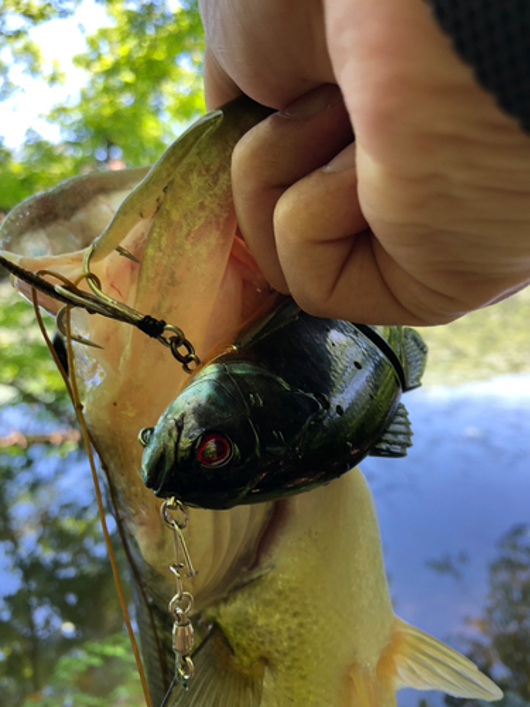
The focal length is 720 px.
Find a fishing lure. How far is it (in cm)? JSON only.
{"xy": [286, 412], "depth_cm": 17.2}
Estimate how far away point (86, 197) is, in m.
0.246
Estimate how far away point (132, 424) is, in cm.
21.2
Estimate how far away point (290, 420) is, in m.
0.172
